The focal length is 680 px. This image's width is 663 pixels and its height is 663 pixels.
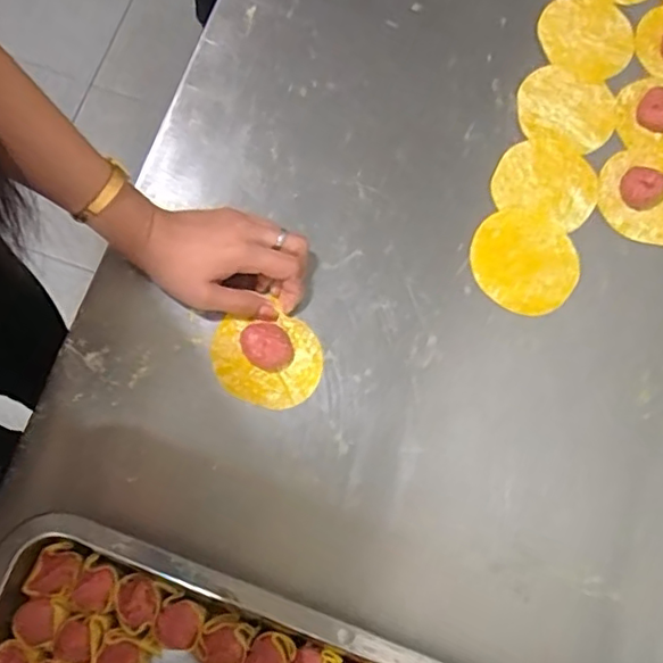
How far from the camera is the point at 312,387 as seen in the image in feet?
1.649

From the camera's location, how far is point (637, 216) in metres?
0.568

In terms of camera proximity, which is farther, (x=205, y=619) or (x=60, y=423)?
(x=60, y=423)

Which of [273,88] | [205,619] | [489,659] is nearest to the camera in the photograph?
[205,619]

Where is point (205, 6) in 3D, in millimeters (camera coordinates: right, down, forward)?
(-250, -638, 1330)

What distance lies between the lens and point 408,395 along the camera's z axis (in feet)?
1.678

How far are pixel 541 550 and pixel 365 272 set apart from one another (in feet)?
0.780

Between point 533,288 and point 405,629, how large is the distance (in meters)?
0.272

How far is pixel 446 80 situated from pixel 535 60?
0.255 feet

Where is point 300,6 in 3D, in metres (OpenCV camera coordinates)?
(-0.028, -0.282, 0.597)

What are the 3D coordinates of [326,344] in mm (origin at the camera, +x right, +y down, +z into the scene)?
(-4, 10, 516)

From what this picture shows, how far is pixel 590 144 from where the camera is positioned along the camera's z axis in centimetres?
58.7

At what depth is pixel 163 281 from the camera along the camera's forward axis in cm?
47.8

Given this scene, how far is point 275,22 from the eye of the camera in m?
0.589

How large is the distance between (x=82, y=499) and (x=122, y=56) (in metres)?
1.451

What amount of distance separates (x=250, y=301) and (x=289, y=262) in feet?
0.138

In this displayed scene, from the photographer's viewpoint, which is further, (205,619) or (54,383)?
(54,383)

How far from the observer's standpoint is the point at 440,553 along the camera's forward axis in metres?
0.481

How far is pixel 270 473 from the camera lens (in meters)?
0.483

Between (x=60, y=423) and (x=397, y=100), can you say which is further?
(x=397, y=100)

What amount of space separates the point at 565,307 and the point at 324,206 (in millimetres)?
203

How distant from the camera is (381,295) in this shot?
1.728 ft

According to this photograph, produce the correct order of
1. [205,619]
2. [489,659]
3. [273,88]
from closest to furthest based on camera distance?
[205,619], [489,659], [273,88]
